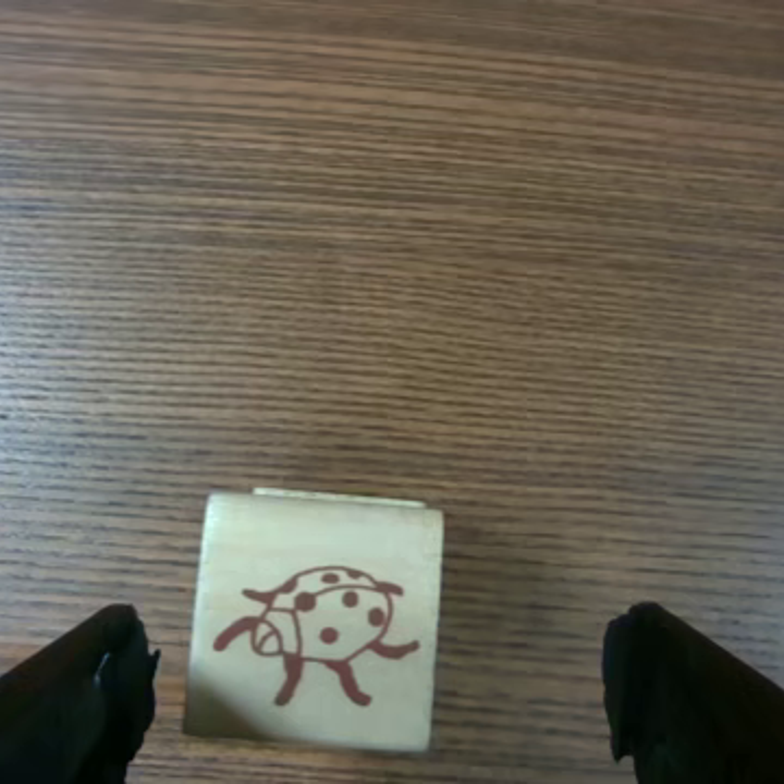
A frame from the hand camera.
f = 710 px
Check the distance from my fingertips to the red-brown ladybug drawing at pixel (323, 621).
12 millimeters.
